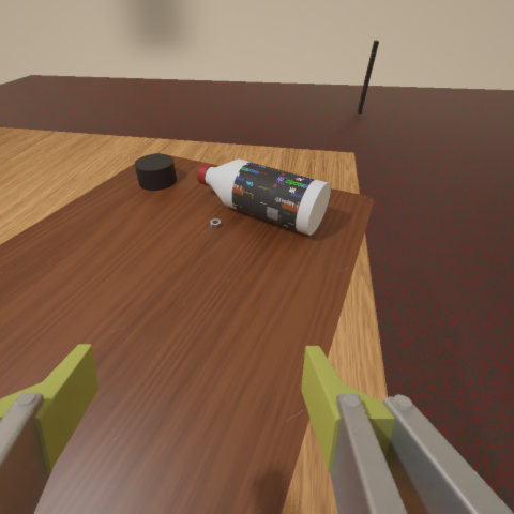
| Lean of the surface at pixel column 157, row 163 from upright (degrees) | 90° |
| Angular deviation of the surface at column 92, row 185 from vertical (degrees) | 90° |
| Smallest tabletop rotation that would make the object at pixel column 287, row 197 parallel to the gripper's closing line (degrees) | 35° |
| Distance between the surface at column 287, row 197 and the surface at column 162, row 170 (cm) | 21.3 cm |
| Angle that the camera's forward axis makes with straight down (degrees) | 48° |
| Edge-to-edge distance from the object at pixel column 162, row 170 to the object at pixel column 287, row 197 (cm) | 6.1 cm |
